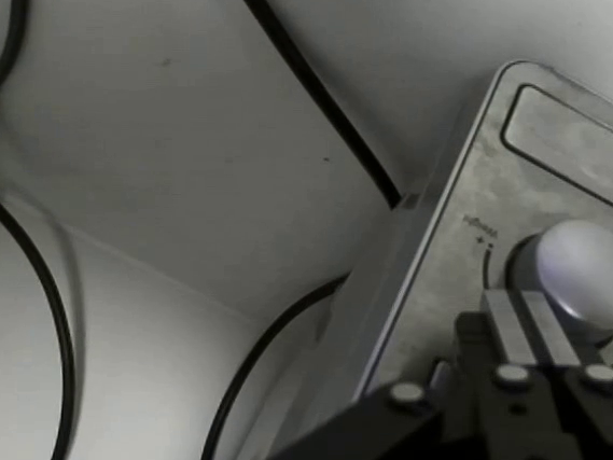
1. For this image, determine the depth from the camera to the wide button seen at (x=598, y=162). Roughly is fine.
around 8 inches
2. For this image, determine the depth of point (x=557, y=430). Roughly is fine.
around 4 inches
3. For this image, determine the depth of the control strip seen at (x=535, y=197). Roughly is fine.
around 8 inches
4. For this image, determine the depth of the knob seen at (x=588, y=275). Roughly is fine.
around 7 inches
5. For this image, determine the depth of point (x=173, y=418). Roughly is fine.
around 18 inches
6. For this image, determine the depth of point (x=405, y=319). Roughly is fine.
around 7 inches
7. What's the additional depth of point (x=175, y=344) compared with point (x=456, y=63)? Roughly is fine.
around 9 inches
